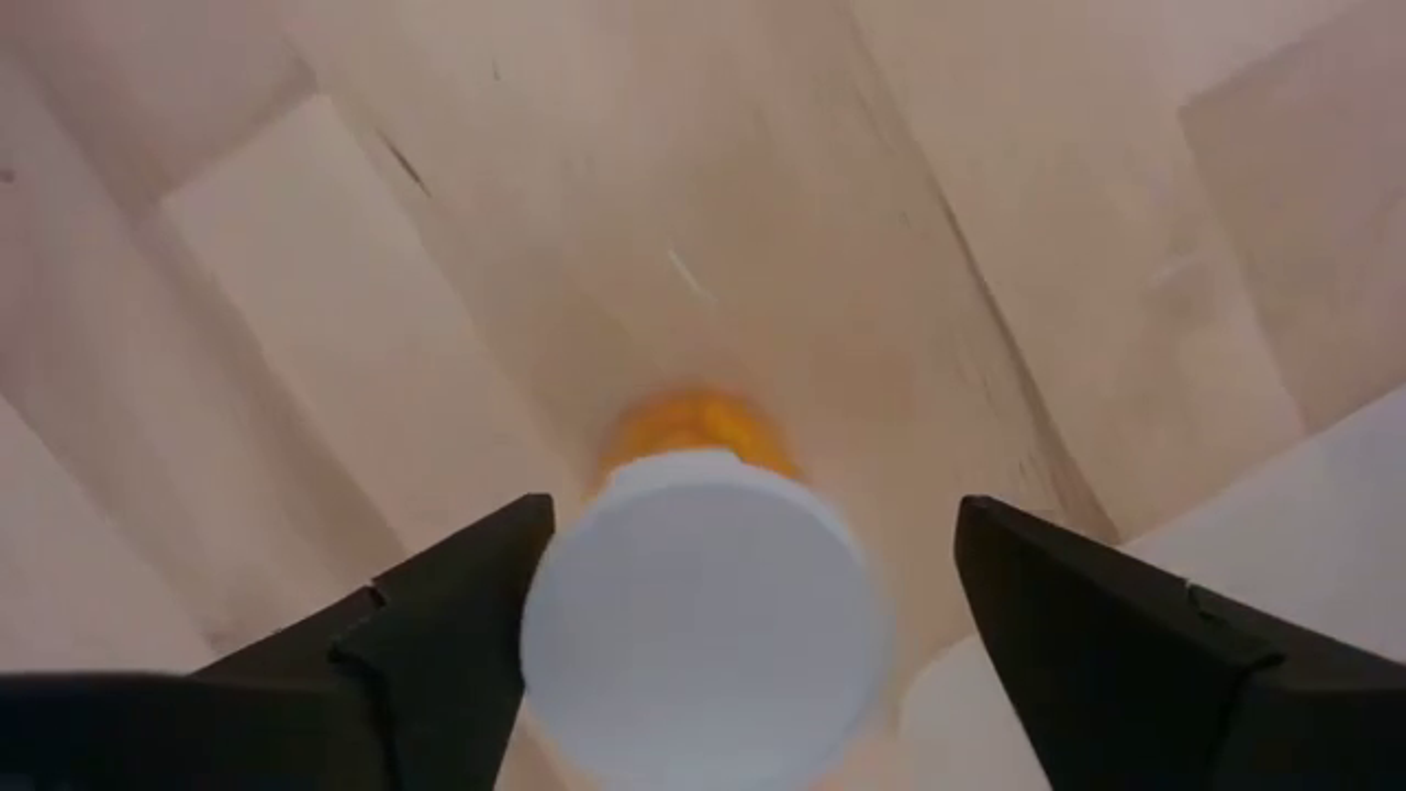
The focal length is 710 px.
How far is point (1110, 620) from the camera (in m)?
0.073
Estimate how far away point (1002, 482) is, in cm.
15.0
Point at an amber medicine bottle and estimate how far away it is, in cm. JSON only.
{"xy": [704, 627], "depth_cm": 7.3}
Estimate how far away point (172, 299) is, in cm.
14.2
